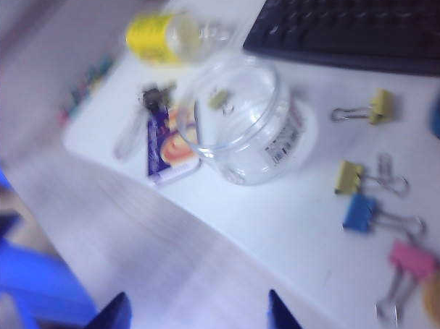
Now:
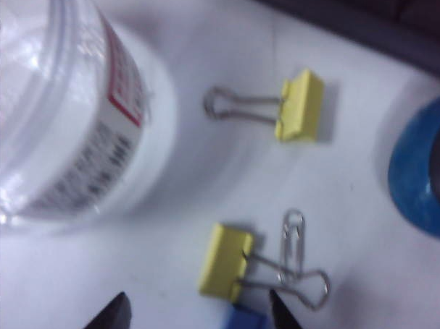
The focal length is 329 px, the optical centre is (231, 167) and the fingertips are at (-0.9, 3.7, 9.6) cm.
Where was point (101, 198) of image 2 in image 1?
[286, 156]
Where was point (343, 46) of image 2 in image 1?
[402, 78]
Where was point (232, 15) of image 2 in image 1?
[343, 79]
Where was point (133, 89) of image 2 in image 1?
[298, 111]
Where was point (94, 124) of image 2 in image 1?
[286, 118]
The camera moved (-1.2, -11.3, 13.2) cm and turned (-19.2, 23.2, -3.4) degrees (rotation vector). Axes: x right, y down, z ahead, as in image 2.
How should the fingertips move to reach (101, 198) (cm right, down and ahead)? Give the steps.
Match in image 1: (286, 156)
Lens distortion: small
Without the rotation = (286, 156) rotated by (19.2, -23.2, 3.4) degrees = (153, 37)
Parallax in y = 37 - 198 = -161 px
Pixels from centre = 37 - 167 = -130 px
Depth = (focal length * move down - pixels from centre * move ahead) / parallax = (329 * (-11.3) - (-130) * 13.2) / (-161) = (-3717.7 - (-1716)) / (-161) = -2001.7 / (-161) = 12.4 cm
Right of the camera = (x - centre x) * depth / focal length = (101 - 231) * 12.4 / 329 = -4.9 cm
Down from the camera = (y - centre y) * depth / focal length = (198 - 167) * 12.4 / 329 = 1.2 cm
Offset = (right, down, depth) - fingertips = (-4.9, 1.2, 12.4) - (-0.9, 3.7, 9.6) = (-4.0, -2.5, 2.8) cm
Is that point where the fingertips would close? no
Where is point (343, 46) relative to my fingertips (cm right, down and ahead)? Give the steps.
Match in image 1: (402, 78)
Lens distortion: small
Without the rotation = (402, 78) rotated by (19.2, -23.2, 3.4) degrees = (276, -30)
Parallax in y = -30 - 46 = -76 px
Pixels from centre = -30 - 167 = -197 px
Depth = (focal length * move down - pixels from centre * move ahead) / parallax = (329 * (-11.3) - (-197) * 13.2) / (-76) = (-3717.7 - (-2600.4)) / (-76) = -1117.3 / (-76) = 14.7 cm
Right of the camera = (x - centre x) * depth / focal length = (343 - 231) * 14.7 / 329 = 5.0 cm
Down from the camera = (y - centre y) * depth / focal length = (46 - 167) * 14.7 / 329 = -5.4 cm
Offset = (right, down, depth) - fingertips = (5.0, -5.4, 14.7) - (-0.9, 3.7, 9.6) = (5.9, -9.1, 5.1) cm
Is that point where the fingertips would close? no
